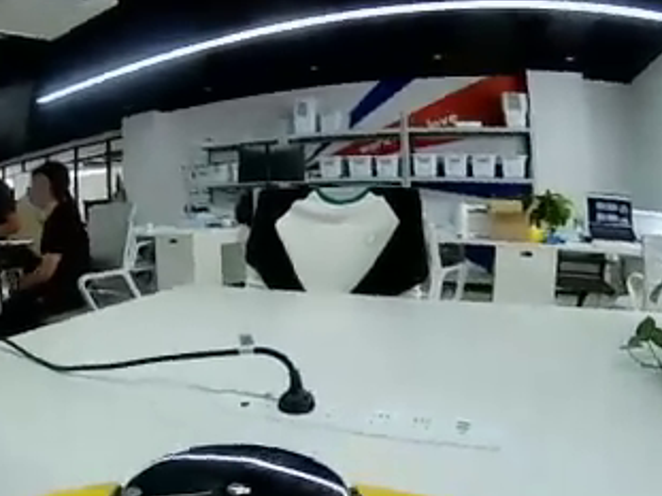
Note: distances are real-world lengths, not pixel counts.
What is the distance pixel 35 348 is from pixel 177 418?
1.151 ft

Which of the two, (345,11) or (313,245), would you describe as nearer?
(313,245)

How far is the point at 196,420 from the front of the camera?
0.391 m

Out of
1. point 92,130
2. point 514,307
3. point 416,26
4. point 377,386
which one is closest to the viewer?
point 377,386

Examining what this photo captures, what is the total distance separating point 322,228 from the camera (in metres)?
1.158

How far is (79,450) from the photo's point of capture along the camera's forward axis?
0.312 m

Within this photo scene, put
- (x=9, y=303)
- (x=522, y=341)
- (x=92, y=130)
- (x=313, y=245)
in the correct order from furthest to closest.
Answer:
1. (x=92, y=130)
2. (x=9, y=303)
3. (x=313, y=245)
4. (x=522, y=341)

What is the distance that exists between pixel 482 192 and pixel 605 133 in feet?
5.390

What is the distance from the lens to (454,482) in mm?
301

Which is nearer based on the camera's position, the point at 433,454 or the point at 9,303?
the point at 433,454

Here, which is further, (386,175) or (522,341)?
(386,175)

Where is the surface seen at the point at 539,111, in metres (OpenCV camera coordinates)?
(2.332, -1.490, 4.377)

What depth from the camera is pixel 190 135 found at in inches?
221.73

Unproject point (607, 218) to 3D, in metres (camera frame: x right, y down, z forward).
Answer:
(1.880, -0.236, 2.594)

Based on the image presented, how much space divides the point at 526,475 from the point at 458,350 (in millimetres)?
321

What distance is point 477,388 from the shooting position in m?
0.481

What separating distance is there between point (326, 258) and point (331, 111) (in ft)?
14.748

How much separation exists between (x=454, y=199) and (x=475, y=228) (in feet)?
6.455

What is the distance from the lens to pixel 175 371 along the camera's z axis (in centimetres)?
52.1

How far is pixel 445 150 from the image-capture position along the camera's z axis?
15.724 feet

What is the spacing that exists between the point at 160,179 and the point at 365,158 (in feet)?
8.292

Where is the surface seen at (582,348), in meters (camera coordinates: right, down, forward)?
(0.401, 0.141, 0.610)

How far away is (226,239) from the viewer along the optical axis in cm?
375.4
